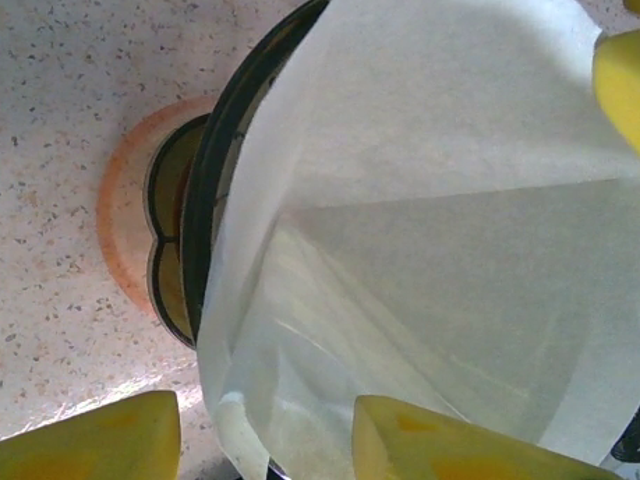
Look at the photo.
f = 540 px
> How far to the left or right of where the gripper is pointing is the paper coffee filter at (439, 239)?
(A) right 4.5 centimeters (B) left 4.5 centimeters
(A)
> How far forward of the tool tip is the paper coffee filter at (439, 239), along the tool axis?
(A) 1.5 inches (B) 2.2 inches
(B)
